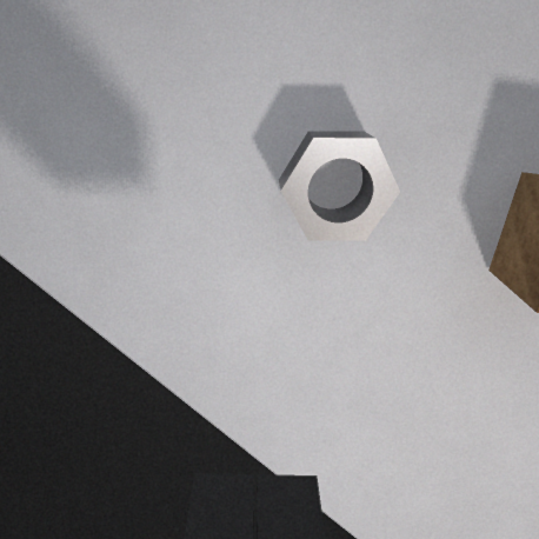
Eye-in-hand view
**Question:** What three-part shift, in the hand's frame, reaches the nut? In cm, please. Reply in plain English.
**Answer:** About 3.1 cm right, 4.9 cm up and 7.1 cm forward.

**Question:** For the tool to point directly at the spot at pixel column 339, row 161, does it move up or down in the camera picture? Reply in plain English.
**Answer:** Up, as the camera sees it.

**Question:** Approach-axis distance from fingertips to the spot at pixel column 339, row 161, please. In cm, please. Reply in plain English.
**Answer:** 8.3 cm.

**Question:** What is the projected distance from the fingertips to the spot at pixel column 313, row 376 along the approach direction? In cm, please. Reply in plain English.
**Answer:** Still 8.3 cm.

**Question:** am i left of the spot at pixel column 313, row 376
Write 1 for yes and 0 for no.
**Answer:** 1

